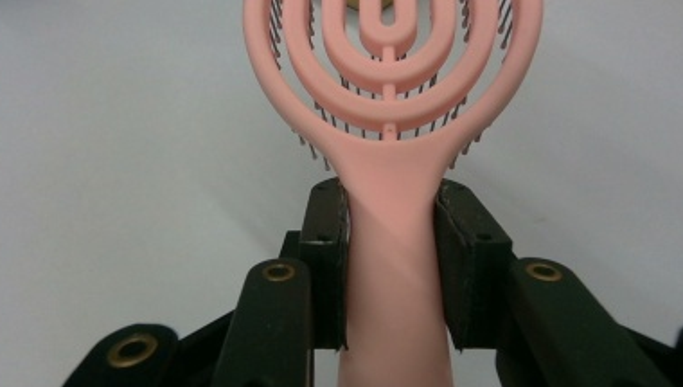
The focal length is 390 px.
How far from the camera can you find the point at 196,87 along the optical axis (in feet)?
0.765

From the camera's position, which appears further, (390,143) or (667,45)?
(667,45)

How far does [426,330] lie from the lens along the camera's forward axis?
0.265 feet

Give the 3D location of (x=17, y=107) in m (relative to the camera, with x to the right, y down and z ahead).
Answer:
(-0.191, -0.051, 0.234)

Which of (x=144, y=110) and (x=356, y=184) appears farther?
(x=144, y=110)

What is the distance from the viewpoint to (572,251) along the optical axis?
0.171 meters

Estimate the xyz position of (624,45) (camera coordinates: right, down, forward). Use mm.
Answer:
(173, -90, 230)

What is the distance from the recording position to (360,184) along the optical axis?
92 mm

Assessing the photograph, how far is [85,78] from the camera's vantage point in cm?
24.2

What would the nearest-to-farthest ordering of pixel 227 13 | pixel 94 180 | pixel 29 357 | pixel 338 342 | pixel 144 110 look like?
pixel 338 342 → pixel 29 357 → pixel 94 180 → pixel 144 110 → pixel 227 13

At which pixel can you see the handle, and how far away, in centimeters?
[390,267], 8.5 centimeters

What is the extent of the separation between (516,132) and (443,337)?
15.5 cm

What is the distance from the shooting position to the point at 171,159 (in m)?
0.209

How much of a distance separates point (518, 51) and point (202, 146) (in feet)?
0.552

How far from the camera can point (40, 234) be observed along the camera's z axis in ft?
0.632

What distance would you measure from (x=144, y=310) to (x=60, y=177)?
93 mm

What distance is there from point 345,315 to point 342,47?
6.2 centimetres

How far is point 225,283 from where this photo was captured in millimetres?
175
